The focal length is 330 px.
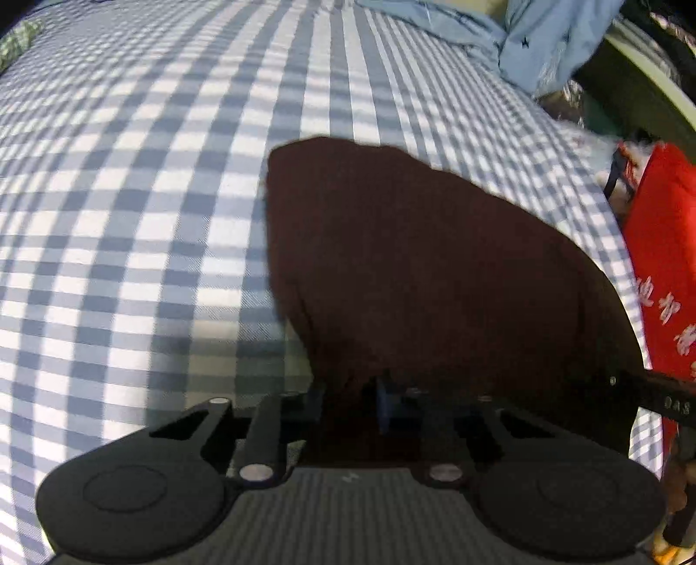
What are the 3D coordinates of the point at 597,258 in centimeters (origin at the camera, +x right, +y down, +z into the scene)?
(34.3, -6.2, 35.0)

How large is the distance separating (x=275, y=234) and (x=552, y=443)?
0.206 metres

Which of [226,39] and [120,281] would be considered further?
[226,39]

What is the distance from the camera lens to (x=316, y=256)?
0.209 metres

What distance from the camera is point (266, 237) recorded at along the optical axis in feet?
0.731

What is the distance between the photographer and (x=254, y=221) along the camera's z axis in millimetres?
238

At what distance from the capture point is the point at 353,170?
241mm

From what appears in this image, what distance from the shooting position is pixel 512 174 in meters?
0.341

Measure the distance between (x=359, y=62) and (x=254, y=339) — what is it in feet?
1.253

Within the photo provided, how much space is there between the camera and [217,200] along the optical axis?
0.235 meters

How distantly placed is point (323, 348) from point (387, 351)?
37mm

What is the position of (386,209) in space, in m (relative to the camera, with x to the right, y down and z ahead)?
(0.025, -0.069, 0.230)

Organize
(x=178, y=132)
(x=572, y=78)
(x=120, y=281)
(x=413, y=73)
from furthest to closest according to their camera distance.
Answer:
1. (x=572, y=78)
2. (x=413, y=73)
3. (x=178, y=132)
4. (x=120, y=281)

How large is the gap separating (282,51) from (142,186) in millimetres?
248

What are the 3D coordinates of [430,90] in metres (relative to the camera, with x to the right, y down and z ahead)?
(0.111, -0.299, 0.372)

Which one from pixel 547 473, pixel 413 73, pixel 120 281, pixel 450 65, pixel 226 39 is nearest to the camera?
pixel 547 473

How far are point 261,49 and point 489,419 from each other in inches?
16.97

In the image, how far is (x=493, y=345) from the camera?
202 mm

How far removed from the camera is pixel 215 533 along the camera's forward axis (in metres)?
0.041

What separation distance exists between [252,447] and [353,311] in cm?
12.9

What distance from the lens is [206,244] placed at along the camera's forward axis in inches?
8.64

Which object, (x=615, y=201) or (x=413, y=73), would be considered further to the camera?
(x=615, y=201)

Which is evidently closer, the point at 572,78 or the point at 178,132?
the point at 178,132
